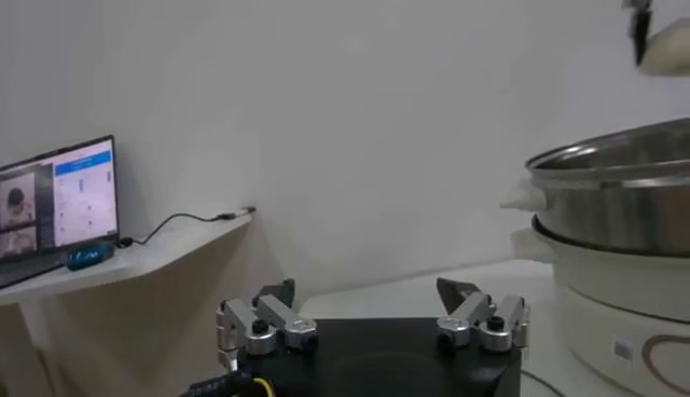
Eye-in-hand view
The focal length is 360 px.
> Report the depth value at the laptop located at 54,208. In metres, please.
0.815 m
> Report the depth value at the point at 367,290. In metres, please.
0.739 m
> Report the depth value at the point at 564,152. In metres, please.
0.456 m
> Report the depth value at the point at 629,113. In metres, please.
0.628 m
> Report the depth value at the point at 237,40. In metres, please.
0.730 m
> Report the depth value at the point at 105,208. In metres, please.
0.782 m
